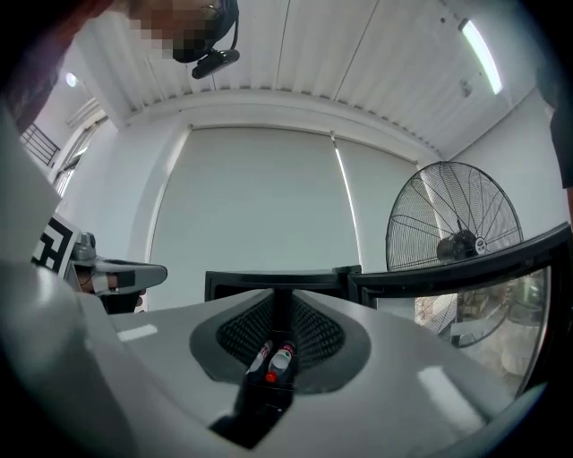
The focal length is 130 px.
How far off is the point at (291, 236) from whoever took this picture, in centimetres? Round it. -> Looks like 103 centimetres.
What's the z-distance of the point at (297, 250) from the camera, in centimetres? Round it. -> Estimated at 101 centimetres.
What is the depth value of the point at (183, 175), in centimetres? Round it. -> It's roughly 107 centimetres from the lens.
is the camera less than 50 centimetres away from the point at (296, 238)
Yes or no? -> no
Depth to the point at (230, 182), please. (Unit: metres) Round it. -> Somewhere near 1.11 metres.
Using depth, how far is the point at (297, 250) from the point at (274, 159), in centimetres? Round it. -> Around 89 centimetres.
